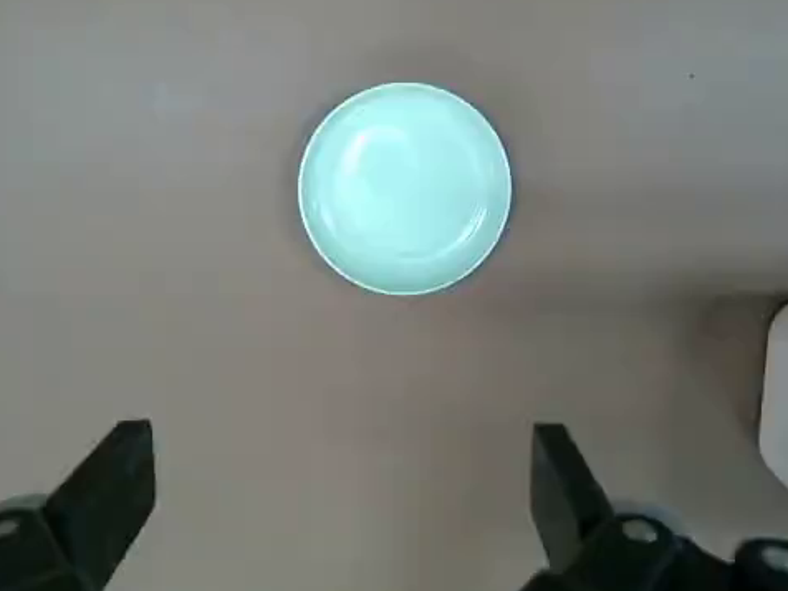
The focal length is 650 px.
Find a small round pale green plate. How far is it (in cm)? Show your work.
Location: (404, 191)
Edges: (298, 188), (510, 188)
Size in pixels = 510 - 298 = 212 px
Actual size ≈ 20.0 cm
Depth = focal length · actual size / size in pixels = 650 · 20.0 / 212 = 61.3 cm
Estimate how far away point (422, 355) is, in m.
0.643
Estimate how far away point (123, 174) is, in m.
0.621
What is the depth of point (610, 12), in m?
0.603
